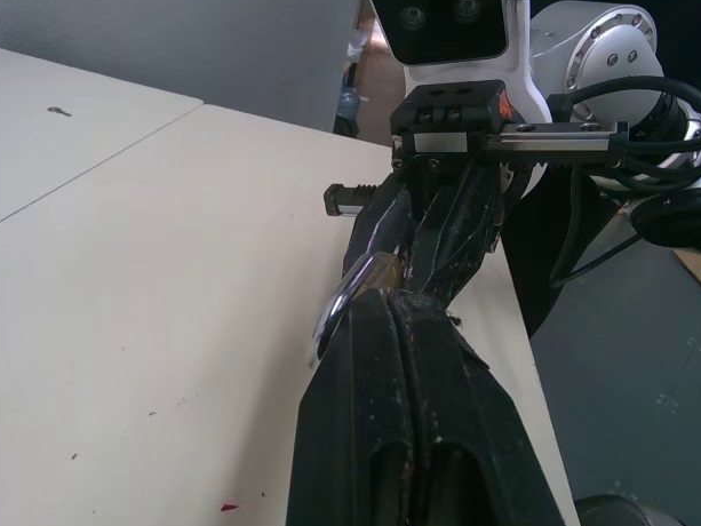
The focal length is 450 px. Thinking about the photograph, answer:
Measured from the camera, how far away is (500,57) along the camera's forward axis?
0.14 meters

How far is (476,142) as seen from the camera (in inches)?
5.53

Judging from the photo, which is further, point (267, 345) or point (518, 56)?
point (267, 345)

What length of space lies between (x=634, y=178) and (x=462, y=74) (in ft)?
0.46

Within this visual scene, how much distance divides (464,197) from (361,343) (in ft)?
0.27

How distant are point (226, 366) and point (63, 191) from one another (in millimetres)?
214

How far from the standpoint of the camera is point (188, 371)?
0.23 m

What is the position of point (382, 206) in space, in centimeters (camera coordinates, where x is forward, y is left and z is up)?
(14.3, -1.0, 1.8)

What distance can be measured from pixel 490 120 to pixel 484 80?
0.02m

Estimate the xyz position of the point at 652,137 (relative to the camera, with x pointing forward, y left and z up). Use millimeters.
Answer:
(254, -172, 72)

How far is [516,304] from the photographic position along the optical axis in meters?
0.35

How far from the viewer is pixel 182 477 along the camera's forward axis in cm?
19.0

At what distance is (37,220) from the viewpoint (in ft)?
1.00

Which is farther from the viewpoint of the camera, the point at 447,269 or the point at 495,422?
the point at 447,269

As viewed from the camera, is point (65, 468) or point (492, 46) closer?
point (492, 46)

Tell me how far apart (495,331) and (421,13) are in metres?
0.23

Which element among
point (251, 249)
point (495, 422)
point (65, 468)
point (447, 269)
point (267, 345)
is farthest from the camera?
point (251, 249)

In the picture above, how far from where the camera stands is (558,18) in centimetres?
22.9

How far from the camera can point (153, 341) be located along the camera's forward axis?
24.1 centimetres

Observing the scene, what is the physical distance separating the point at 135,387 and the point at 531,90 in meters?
0.21

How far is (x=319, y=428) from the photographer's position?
0.207ft

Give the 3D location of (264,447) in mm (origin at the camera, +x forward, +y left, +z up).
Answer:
(208, 40, -86)

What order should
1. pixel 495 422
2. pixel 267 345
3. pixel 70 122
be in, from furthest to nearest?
1. pixel 70 122
2. pixel 267 345
3. pixel 495 422
